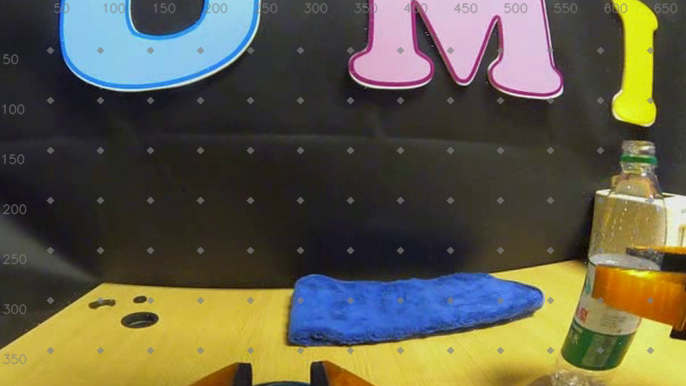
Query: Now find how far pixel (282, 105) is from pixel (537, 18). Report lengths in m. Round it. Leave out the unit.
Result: 0.43
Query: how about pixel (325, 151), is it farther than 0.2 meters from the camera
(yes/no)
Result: Yes.
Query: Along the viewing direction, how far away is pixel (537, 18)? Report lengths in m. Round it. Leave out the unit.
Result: 0.44
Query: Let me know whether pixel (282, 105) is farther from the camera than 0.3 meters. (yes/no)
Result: Yes.
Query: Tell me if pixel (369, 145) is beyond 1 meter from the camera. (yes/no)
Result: No.
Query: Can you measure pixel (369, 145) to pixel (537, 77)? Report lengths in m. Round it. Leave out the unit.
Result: 0.30
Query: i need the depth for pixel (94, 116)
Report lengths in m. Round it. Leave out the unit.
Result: 0.39
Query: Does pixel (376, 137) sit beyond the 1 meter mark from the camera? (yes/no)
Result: No.
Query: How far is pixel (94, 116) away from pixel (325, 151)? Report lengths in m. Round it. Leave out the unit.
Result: 0.32
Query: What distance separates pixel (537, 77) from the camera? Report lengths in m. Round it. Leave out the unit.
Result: 0.47
